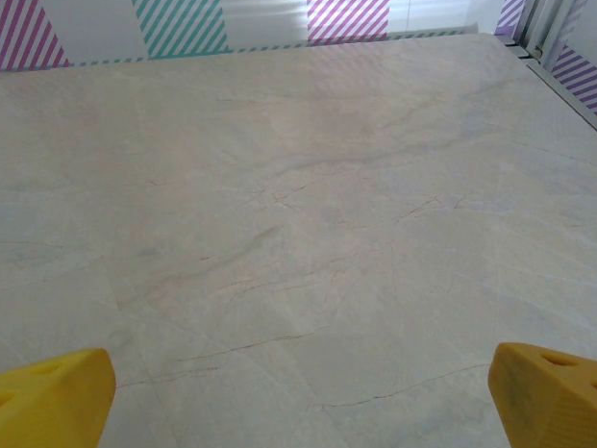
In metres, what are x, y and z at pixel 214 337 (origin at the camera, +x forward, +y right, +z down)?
(0.178, -0.040, 0.054)

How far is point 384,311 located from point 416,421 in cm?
5.0

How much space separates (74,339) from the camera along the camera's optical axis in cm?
18.0

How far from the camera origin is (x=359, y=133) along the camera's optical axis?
0.938ft

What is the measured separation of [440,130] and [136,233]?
22.5cm

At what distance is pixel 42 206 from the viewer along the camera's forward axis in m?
0.244

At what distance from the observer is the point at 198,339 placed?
17.8cm

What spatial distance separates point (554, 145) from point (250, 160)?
0.216m

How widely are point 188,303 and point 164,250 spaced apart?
0.040 meters

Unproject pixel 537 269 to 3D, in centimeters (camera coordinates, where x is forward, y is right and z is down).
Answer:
(19.9, 12.6, 2.4)

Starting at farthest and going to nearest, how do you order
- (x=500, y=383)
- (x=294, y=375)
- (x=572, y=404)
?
(x=294, y=375)
(x=500, y=383)
(x=572, y=404)

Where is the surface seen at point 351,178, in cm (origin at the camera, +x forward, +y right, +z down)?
(25.1, 3.5, -3.0)

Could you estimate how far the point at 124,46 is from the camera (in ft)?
1.313

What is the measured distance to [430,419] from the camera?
5.98 inches

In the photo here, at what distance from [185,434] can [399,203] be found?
0.168 metres

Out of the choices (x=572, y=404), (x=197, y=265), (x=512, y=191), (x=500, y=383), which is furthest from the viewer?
(x=512, y=191)

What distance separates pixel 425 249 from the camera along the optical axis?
210mm

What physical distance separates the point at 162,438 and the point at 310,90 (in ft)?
0.915

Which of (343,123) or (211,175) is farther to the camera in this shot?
(343,123)

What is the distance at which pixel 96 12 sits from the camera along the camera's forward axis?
0.375 meters

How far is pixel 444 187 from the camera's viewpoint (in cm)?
24.2

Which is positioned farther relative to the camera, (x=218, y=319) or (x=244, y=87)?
(x=244, y=87)

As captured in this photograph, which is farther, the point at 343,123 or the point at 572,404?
the point at 343,123
